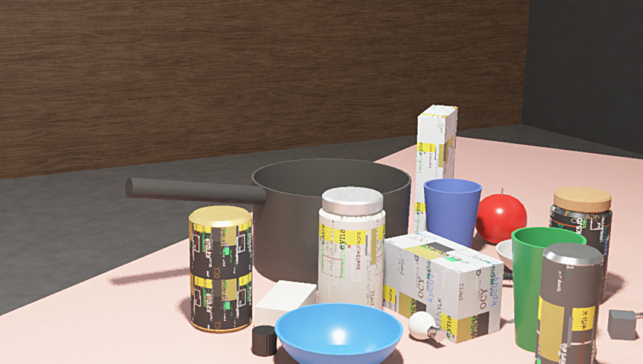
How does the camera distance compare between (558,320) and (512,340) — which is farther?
(512,340)

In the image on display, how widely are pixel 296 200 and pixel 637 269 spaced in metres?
0.46

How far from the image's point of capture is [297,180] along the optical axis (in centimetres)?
124.1

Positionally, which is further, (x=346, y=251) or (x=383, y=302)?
(x=383, y=302)

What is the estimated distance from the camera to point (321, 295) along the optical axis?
0.99m

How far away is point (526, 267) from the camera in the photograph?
908 millimetres

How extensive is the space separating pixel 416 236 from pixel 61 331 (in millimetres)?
398

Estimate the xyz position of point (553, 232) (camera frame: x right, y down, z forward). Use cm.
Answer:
(24.1, 5.2, 95.5)

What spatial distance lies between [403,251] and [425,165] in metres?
0.26

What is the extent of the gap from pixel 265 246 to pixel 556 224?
1.125 feet

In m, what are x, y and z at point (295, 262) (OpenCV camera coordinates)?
(-0.031, 0.094, 1.087)

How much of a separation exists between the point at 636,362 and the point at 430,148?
1.383 ft

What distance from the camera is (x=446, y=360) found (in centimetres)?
91.0

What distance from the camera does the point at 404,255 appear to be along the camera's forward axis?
100.1 cm

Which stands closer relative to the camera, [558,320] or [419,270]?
[558,320]

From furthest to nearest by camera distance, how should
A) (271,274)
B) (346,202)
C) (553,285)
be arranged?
1. (271,274)
2. (346,202)
3. (553,285)

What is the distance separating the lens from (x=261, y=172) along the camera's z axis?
1189 millimetres

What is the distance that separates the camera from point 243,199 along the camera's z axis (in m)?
1.08

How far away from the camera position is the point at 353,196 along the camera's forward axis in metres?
0.97

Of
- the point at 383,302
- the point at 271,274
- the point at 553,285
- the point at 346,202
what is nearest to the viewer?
the point at 553,285

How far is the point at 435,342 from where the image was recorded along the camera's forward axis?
952 mm

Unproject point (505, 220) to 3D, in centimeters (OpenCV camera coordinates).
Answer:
(24.6, 5.1, 123.3)

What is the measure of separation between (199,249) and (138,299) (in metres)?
0.15
